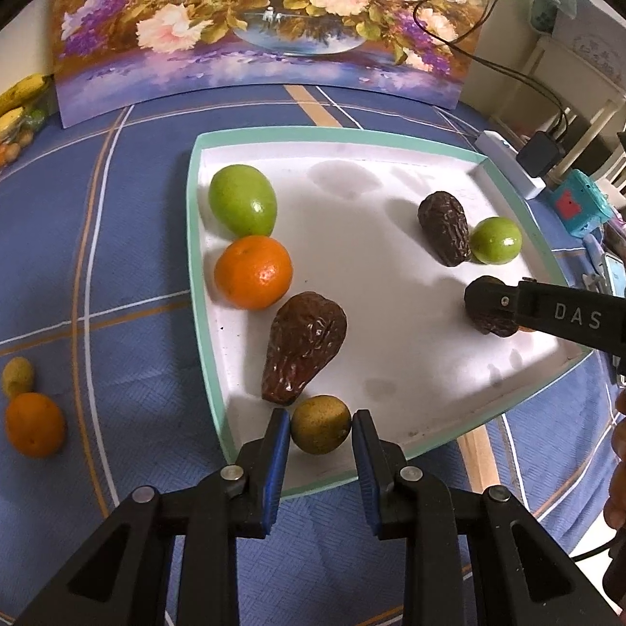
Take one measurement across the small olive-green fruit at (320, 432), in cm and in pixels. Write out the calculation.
True span: about 2.5 cm
Edges: (320, 395), (320, 455)
Apparent span = 455 - 395 = 60 px
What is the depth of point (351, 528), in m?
0.13
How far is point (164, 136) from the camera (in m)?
0.20
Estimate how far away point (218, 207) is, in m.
0.15
